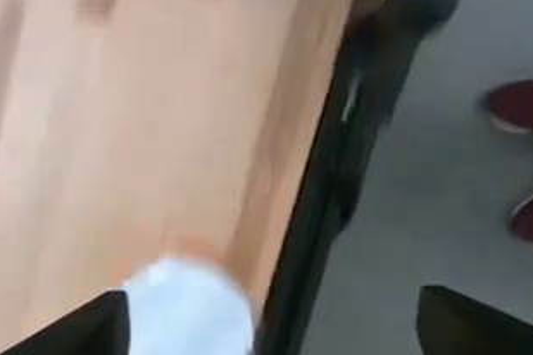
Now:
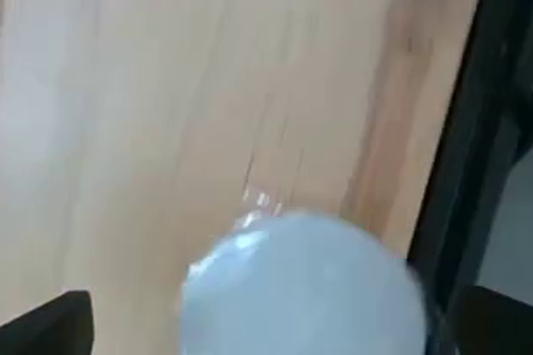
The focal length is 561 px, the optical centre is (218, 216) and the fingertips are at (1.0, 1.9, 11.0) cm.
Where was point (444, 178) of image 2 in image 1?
[293, 242]
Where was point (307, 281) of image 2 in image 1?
[190, 301]
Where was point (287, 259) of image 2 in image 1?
[178, 287]
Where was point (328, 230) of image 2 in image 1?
[208, 273]
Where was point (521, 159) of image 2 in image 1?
[346, 227]
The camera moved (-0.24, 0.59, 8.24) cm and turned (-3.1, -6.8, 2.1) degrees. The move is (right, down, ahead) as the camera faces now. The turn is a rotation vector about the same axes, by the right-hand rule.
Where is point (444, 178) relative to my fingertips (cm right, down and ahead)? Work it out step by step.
In image 1: (293, 242)
Lens distortion: small
Without the rotation = (293, 242) rotated by (3.1, 6.8, -2.1) degrees = (362, 208)
Disparity in x = 362 - 444 = -82 px
Pixels from centre = 362 - 218 = 144 px
Depth = (focal length * move right - pixels from centre * move ahead) / disparity = (561 * (-0.24) - 144 * 8.24) / (-82) = (-134.64 - 1186.56) / (-82) = -1321.2 / (-82) = 16.1 cm
Right of the camera = (x - centre x) * depth / focal length = (444 - 218) * 16.1 / 561 = 6.5 cm
Down from the camera = (y - centre y) * depth / focal length = (178 - 216) * 16.1 / 561 = -1.1 cm
Offset = (right, down, depth) - fingertips = (6.5, -1.1, 16.1) - (1.0, 1.9, 11.0) = (5.5, -3.0, 5.1) cm
Between the fingers? no
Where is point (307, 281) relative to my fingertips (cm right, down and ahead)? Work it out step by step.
In image 1: (190, 301)
Lens distortion: small
Without the rotation = (190, 301) rotated by (3.1, 6.8, -2.1) degrees = (259, 270)
Disparity in x = 259 - 307 = -48 px
Pixels from centre = 259 - 218 = 41 px
Depth = (focal length * move right - pixels from centre * move ahead) / disparity = (561 * (-0.24) - 41 * 8.24) / (-48) = (-134.64 - 337.84) / (-48) = -472.48 / (-48) = 9.8 cm
Right of the camera = (x - centre x) * depth / focal length = (307 - 218) * 9.8 / 561 = 1.6 cm
Down from the camera = (y - centre y) * depth / focal length = (281 - 216) * 9.8 / 561 = 1.1 cm
Offset = (right, down, depth) - fingertips = (1.6, 1.1, 9.8) - (1.0, 1.9, 11.0) = (0.6, -0.8, -1.2) cm
Between the fingers? maybe
